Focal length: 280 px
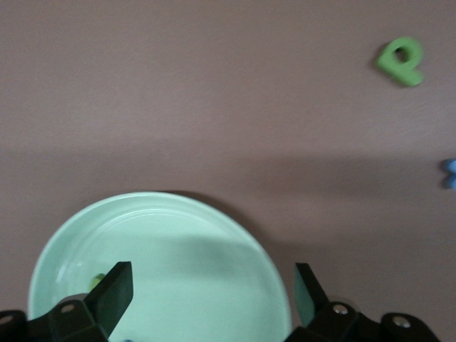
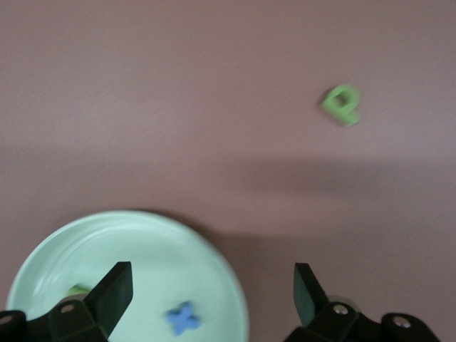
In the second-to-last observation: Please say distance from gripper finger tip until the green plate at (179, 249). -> 6.4 centimetres
